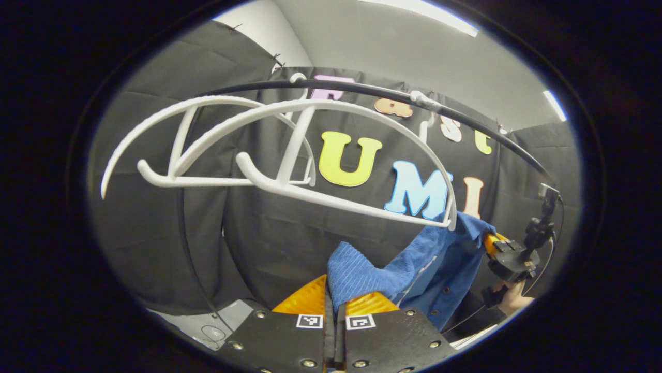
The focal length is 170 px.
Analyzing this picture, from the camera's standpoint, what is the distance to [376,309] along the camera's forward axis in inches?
2.71

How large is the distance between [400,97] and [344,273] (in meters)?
0.236

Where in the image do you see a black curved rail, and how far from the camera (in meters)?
[361,89], 0.186 meters

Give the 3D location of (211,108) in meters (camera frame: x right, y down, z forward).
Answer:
(-0.666, -0.503, 0.626)

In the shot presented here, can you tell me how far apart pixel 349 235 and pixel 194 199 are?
84.7cm

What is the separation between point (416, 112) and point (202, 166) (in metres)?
1.251

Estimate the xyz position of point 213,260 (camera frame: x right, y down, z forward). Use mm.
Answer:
(-741, 510, 745)

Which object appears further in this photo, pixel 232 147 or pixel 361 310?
pixel 232 147

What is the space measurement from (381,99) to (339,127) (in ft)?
1.155

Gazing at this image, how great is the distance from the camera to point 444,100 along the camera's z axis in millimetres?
718

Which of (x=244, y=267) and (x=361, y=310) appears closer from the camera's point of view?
(x=361, y=310)

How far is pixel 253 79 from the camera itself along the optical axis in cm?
82.9

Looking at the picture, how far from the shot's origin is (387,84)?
833 millimetres

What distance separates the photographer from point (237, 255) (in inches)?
34.54

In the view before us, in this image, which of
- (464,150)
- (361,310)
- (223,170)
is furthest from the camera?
(223,170)

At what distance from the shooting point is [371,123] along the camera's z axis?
84.8 cm

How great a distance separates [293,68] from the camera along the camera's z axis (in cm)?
92.5

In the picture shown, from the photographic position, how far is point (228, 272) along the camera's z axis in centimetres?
84.2
